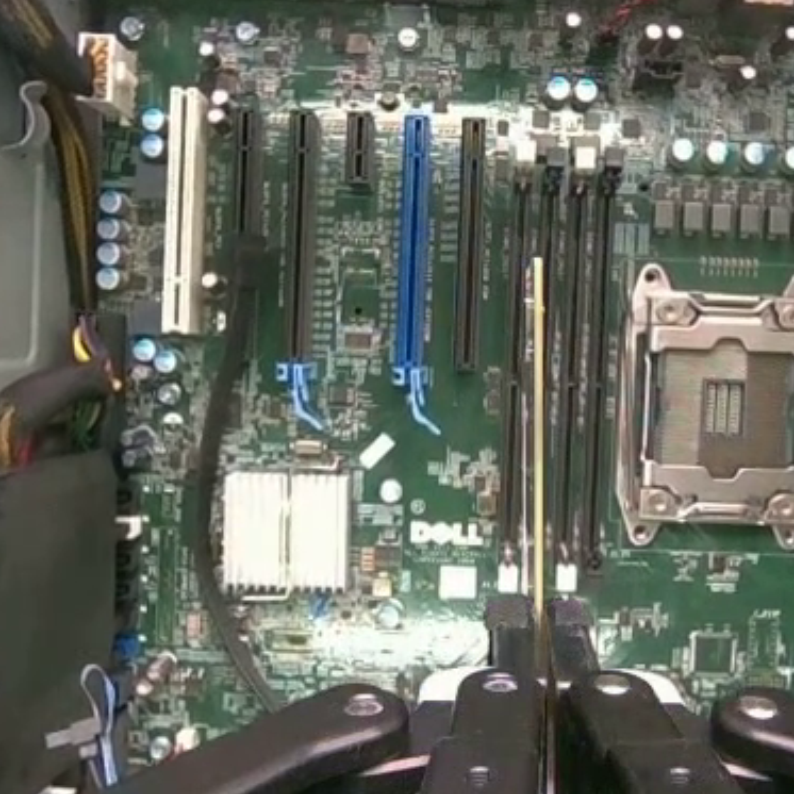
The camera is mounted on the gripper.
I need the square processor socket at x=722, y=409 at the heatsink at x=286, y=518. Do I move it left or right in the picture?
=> Left.
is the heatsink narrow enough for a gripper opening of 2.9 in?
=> Yes.
